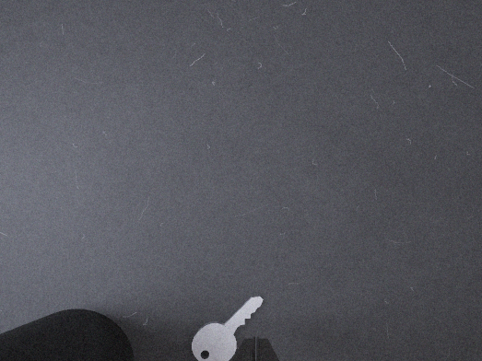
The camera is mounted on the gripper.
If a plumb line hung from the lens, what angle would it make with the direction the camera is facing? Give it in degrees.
4

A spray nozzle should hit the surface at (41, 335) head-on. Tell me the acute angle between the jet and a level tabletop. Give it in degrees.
7

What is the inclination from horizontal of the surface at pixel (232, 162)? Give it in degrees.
0

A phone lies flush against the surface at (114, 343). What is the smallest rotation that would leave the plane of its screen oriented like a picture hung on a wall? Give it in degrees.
7

